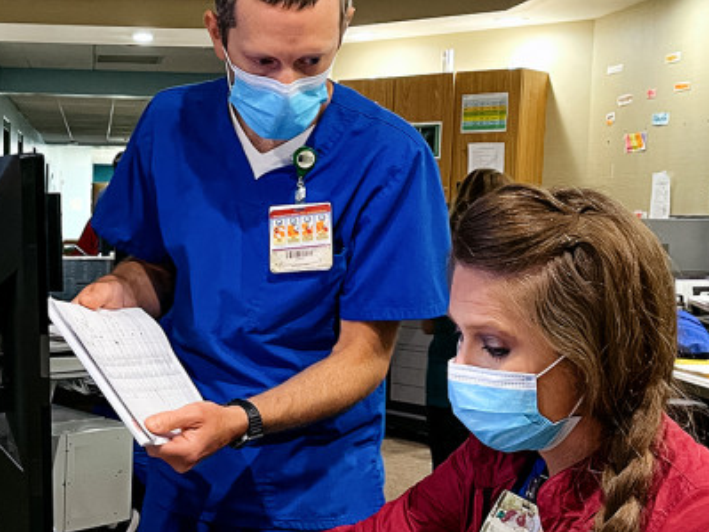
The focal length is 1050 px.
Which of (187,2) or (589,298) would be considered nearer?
(589,298)

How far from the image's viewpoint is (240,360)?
138 cm

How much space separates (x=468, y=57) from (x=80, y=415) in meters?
4.69

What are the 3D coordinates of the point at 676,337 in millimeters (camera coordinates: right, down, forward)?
(325, 73, 1097)

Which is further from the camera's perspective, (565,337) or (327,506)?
(327,506)

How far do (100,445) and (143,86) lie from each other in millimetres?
8042

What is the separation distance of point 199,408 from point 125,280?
390 mm

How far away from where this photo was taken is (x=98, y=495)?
2.87 meters

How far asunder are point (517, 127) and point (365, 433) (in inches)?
209

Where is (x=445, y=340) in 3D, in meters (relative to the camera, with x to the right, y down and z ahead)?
(0.32, 0.27, 3.80)

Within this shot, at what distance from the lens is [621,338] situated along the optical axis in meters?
1.07

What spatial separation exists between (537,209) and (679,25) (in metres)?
4.87

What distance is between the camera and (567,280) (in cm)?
107

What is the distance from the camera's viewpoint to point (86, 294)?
1336mm

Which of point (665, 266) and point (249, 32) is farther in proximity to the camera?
point (249, 32)

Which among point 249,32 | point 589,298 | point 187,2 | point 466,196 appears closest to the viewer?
point 589,298

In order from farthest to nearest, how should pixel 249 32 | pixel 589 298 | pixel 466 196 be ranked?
pixel 466 196 > pixel 249 32 > pixel 589 298

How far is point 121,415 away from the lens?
1.04m

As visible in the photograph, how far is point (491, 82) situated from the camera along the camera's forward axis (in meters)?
6.61

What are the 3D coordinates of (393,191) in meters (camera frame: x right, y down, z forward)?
(0.05, -0.10, 1.42)

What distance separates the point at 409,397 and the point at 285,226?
4.92 meters

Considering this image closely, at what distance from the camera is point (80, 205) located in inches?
619

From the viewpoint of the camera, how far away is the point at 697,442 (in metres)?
1.13
